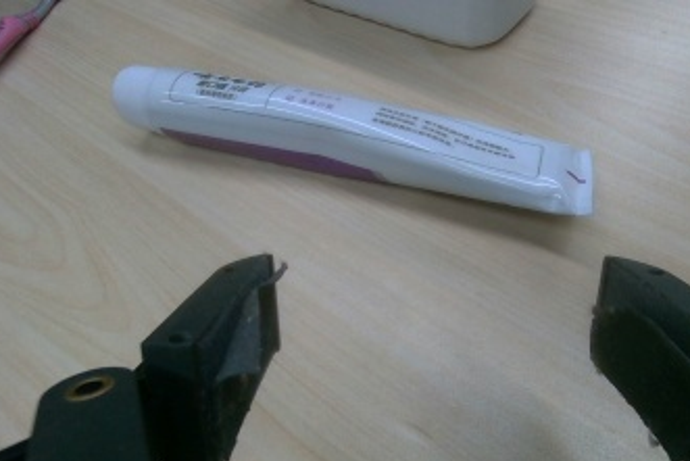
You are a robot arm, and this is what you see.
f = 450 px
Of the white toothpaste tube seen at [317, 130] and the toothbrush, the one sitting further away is the toothbrush.
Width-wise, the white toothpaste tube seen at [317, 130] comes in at 2.9 centimetres.
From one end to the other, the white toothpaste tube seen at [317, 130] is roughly 19.7 centimetres.
